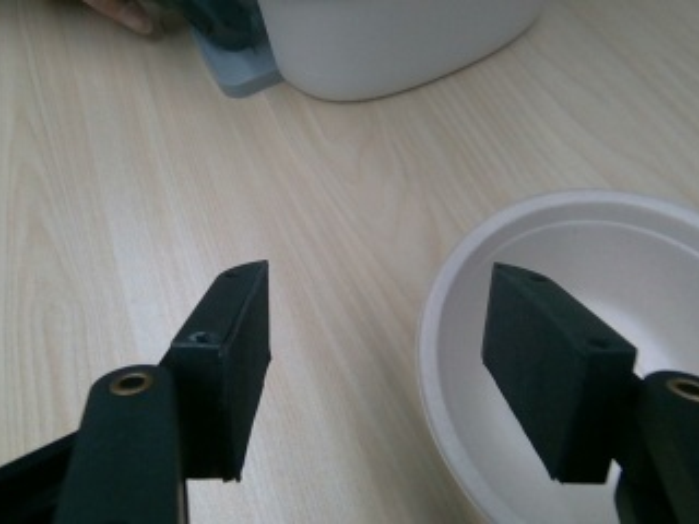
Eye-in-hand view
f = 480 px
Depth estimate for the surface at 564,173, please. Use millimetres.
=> 241 millimeters.
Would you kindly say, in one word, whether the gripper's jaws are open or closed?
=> Open
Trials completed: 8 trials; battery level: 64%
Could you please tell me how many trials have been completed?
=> 8 trials
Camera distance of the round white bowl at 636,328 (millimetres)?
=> 200 millimeters.
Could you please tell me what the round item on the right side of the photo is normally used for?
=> It is normally used for holding or serving food.
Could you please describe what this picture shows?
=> A pair of dark gripper jaws is held above a light wood-grain surface, with a white bowl on the right and part of a pale, smooth-sided object at the top.
